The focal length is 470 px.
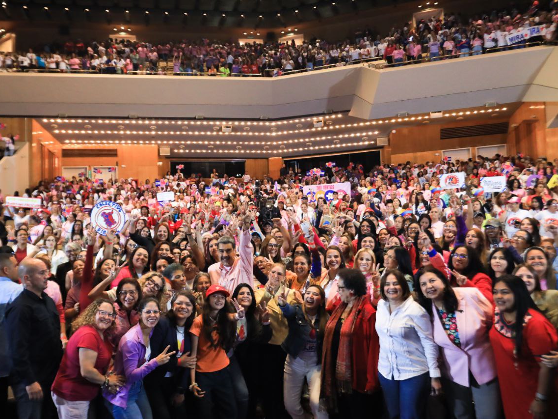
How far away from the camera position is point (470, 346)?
10.7 ft

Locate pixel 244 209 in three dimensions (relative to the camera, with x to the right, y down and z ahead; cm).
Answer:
(-43, 1, 583)

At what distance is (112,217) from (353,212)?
206 inches

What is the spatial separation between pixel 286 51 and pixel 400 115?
5.44 meters

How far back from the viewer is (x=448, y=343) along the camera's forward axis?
3.29 meters

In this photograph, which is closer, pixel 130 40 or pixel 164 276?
pixel 164 276

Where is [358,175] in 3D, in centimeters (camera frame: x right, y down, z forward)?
(308, -130, 1790)

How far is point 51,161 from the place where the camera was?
20610 millimetres

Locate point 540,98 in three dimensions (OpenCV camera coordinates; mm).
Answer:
(8178, -3459, 14444)

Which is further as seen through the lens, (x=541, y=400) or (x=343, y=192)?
(x=343, y=192)

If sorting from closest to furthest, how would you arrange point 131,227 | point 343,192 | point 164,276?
point 164,276, point 131,227, point 343,192

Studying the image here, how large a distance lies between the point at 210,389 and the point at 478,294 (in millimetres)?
2219

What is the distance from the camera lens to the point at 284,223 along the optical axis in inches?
276

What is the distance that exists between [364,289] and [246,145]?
19670mm

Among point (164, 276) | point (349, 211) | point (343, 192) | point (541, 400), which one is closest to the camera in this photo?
point (541, 400)

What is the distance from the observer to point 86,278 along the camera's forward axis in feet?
14.4

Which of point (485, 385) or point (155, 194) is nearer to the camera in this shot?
point (485, 385)

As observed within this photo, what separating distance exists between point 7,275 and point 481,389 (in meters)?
3.75

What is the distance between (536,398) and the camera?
2910mm

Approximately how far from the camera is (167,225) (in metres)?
6.18

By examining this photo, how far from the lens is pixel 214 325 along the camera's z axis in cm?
385

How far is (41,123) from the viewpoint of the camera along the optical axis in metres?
18.3

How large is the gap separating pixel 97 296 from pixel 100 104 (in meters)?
15.0
